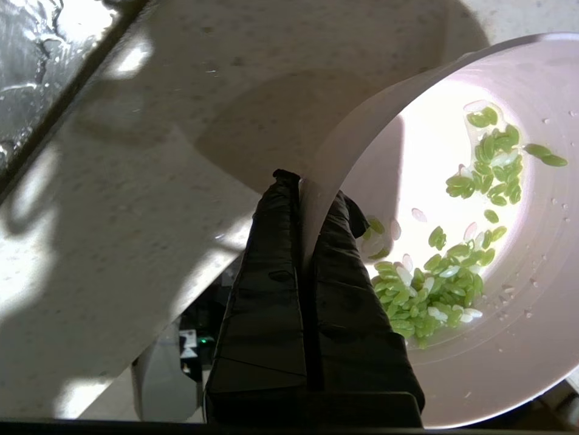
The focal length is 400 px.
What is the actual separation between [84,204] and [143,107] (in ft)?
0.162

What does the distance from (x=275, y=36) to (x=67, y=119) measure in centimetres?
8.9

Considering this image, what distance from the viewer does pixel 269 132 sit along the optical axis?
180 mm

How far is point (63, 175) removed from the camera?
157 millimetres

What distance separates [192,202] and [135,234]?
31 mm

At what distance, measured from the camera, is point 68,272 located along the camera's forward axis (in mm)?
176

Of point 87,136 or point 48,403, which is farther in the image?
point 48,403

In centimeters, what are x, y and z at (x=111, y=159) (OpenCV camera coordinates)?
(-7.4, -2.4, 16.0)

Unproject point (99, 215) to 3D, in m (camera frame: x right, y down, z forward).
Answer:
(-0.084, -0.001, 0.169)

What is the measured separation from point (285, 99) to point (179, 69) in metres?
0.047

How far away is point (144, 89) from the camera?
0.153m

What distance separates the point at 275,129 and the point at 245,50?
1.42 inches

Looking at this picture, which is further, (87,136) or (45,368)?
(45,368)

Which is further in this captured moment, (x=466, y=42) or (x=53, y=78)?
(x=466, y=42)

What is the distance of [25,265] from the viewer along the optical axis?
0.168 m

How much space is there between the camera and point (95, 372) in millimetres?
209

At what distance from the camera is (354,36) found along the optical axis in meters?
0.172

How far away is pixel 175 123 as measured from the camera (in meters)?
0.163

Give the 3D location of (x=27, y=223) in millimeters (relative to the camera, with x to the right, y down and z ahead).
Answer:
(-112, 3, 160)

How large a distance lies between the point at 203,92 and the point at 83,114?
4.8cm

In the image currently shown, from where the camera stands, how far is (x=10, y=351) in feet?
0.609
